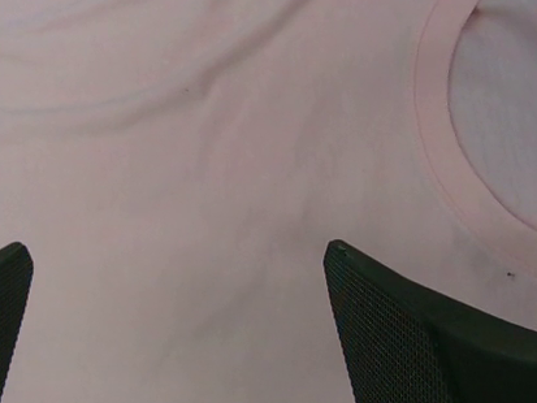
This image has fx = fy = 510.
| forward reach from the fingertips to the pink t-shirt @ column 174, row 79 | 6.6 in |
| sideways alignment to the pink hem @ column 501, row 232 | right 5.8 in |
| jaw tips to the pink hem @ column 501, row 232 forward along the approach axis | 2.1 in |
